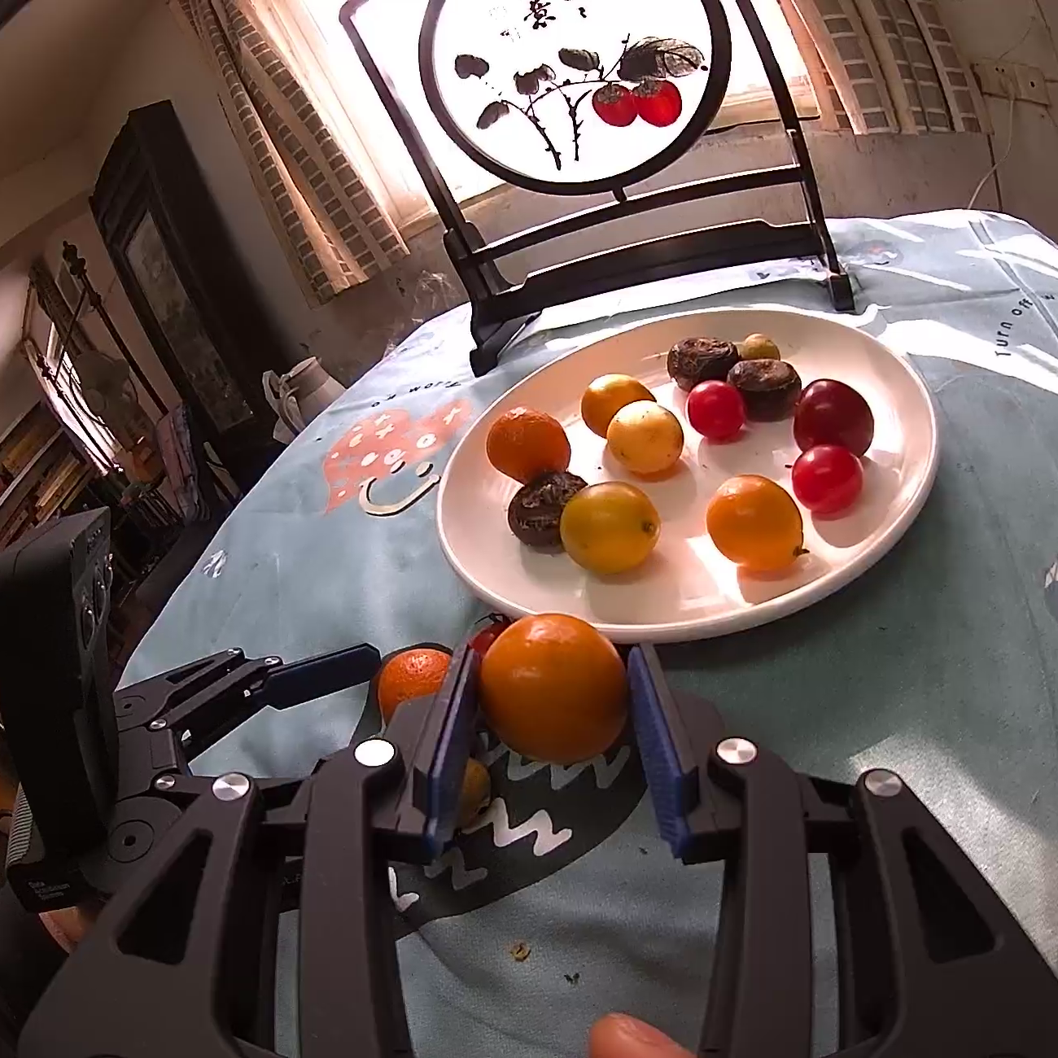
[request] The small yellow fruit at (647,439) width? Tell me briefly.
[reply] Somewhere near 3.7 centimeters.
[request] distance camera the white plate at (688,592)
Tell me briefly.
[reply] Depth: 19.0 centimeters.
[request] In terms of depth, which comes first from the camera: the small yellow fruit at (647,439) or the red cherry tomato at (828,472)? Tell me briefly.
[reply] The red cherry tomato is closest.
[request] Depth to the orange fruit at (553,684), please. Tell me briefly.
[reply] It's roughly 11.0 centimeters from the lens.
